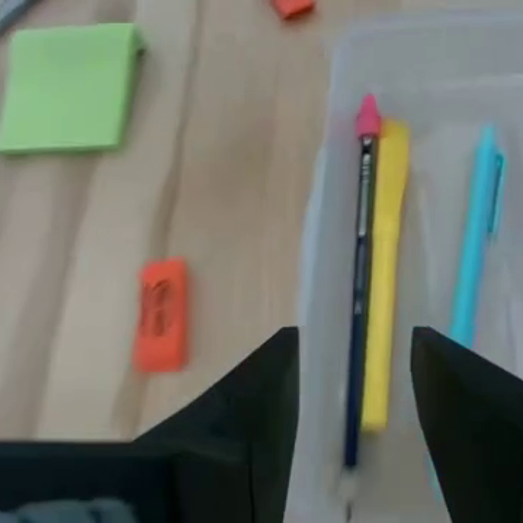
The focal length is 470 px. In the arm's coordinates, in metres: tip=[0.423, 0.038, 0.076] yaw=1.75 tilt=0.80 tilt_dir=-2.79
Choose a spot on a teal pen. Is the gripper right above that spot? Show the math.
Teal pen: at (474, 231)
Spot straight below the gripper: (371, 392)
Offset right in the image ≈ 0.046 m
Offset up in the image ≈ 0.064 m
Image right, in the arm's axes = (cos(yaw), sin(yaw)) = (cos(1.75), sin(1.75)) = (-0.178, 0.984)
Image up, in the arm's axes = (-sin(yaw), cos(yaw)) = (-0.984, -0.178)
Move = offset right * image right + offset up * image up = 0.046 * (-0.178, 0.984) + 0.064 * (-0.984, -0.178) = (-0.071, 0.034) m
New position = tip + move = (0.423, 0.038) + (-0.071, 0.034) = (0.352, 0.072) m
Distance to move = sqrt((-0.071)^2 + 0.034^2) = 0.079 m
Lined up (within 0.02 m)? 0.079 >= 0.02, so no
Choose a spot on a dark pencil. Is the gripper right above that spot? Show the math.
Dark pencil: at (361, 276)
Spot straight below the gripper: (371, 392)
Offset right in the image ≈ -0.002 m
Offset up in the image ≈ 0.046 m
Image right, in the arm's axes = (cos(yaw), sin(yaw)) = (cos(1.75), sin(1.75)) = (-0.178, 0.984)
Image up, in the arm's axes = (-sin(yaw), cos(yaw)) = (-0.984, -0.178)
Move = offset right * image right + offset up * image up = -0.002 * (-0.178, 0.984) + 0.046 * (-0.984, -0.178) = (-0.045, -0.010) m
New position = tip + move = (0.423, 0.038) + (-0.045, -0.010) = (0.378, 0.028) m
Distance to move = sqrt((-0.045)^2 + (-0.010)^2) = 0.046 m
Lined up (within 0.02 m)? 0.046 >= 0.02, so no
